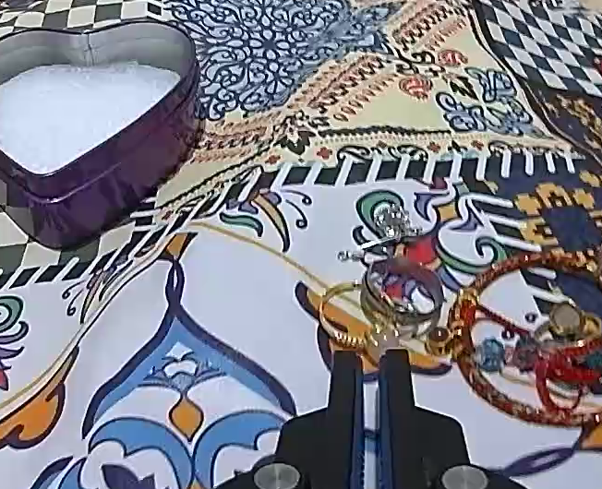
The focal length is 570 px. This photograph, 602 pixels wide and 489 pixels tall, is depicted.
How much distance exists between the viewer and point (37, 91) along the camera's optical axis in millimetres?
209

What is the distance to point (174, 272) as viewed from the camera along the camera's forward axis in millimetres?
153

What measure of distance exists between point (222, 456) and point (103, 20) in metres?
0.236

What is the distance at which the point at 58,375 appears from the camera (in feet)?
0.461

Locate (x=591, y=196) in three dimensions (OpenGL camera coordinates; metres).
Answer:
(0.103, 0.017, -0.183)

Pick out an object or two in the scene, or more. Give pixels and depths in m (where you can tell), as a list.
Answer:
- purple heart-shaped tin (82,130): 0.192 m
- gold rings (372,298)

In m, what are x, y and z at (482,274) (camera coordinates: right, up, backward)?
(0.051, -0.009, -0.155)

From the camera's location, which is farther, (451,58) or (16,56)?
(451,58)

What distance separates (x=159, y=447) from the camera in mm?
112

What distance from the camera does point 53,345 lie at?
154mm

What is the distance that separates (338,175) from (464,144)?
5.2 centimetres

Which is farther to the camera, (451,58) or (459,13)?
(459,13)

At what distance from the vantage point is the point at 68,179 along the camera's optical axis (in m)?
0.172

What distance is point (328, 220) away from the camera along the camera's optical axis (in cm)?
16.5

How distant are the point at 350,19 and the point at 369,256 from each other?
17.4 cm

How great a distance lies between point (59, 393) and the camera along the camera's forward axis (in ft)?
0.439

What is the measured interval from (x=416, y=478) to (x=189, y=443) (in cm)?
5.1

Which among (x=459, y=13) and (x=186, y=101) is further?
(x=459, y=13)
